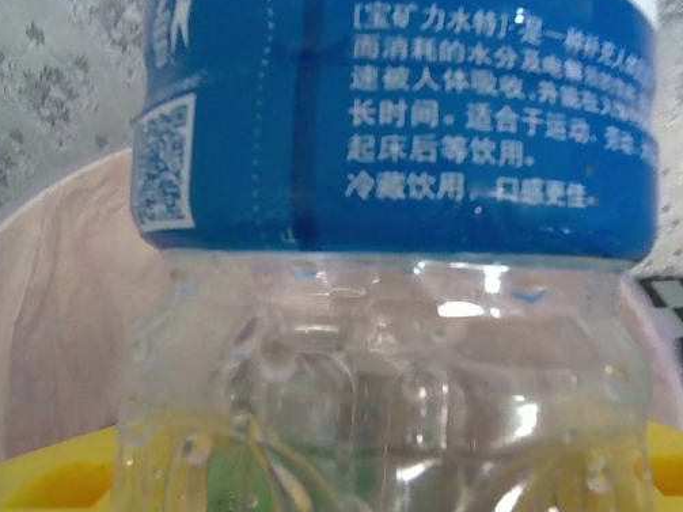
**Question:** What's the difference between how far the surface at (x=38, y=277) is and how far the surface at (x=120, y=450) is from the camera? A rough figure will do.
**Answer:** by 16 centimetres

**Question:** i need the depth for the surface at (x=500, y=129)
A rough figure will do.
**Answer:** 6 centimetres or so.

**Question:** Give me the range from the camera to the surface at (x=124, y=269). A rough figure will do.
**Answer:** I'd estimate 27 centimetres.

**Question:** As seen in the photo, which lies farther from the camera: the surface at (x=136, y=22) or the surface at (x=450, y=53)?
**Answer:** Probably the surface at (x=136, y=22).

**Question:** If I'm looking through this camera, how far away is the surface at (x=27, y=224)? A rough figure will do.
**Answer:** 22 centimetres from the camera.

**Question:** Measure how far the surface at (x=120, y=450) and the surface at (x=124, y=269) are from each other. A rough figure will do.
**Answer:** It comes to 21 centimetres.

